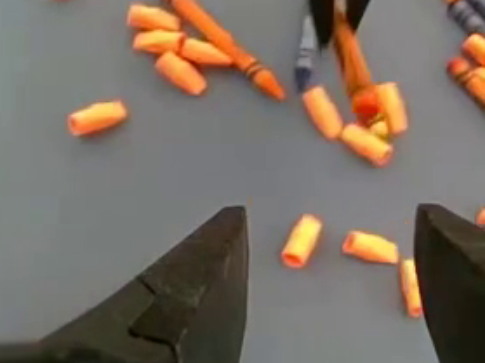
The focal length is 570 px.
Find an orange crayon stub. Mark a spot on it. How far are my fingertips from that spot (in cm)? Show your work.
Where the fingertips would meet: pixel (332, 240), depth ~ 10.9 cm
Orange crayon stub: pixel (96, 118), depth ~ 25.4 cm
Ahead = object depth - fingertip depth = 25.4 - 10.9 = 14.5 cm
Right of the fingertips ~ -9.2 cm
Down from the fingertips ~ -3.0 cm
Distance = sqrt(ahead**2 + right**2 + down**2) = sqrt(14.5**2 + (-9.2)**2 + (-3.0)**2) = 17.4 cm
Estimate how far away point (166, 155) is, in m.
0.26
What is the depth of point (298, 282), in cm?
24.3
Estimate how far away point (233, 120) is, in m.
0.27
